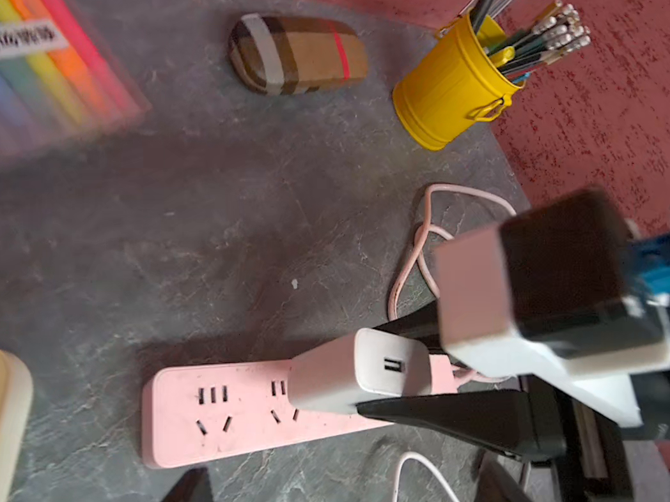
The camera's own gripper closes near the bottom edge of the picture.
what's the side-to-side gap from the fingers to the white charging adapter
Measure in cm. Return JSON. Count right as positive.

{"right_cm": 1.2}

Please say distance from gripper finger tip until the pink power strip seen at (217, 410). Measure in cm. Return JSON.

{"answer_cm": 14.9}

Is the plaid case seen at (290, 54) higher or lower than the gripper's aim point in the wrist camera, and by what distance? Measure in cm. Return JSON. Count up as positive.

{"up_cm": 5.5}

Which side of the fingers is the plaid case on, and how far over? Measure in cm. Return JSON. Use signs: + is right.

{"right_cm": -4.5}

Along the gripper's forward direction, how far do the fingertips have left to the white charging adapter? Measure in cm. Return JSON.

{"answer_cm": 8.1}

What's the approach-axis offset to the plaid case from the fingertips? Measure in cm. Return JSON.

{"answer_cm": 33.6}

